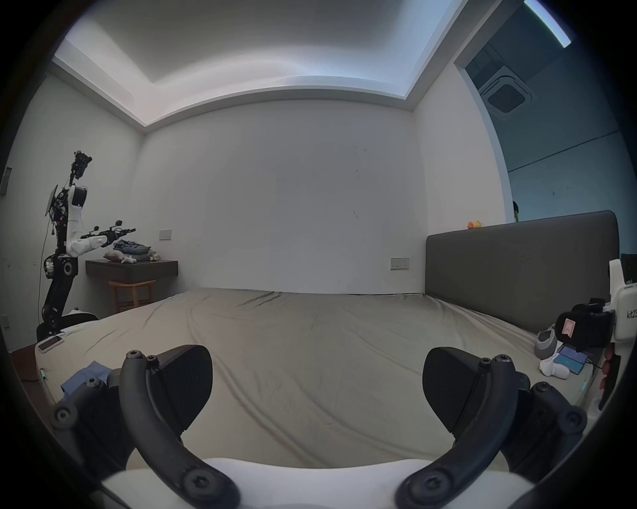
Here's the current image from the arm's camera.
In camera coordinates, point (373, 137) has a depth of 1.48 m.
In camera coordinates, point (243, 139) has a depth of 1.45 m.
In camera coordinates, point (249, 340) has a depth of 0.64 m.
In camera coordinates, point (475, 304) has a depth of 0.84 m.
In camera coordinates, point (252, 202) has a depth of 1.46 m.
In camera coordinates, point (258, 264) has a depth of 1.47 m.
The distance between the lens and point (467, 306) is 0.90 m.
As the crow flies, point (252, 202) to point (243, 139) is 0.66 m.
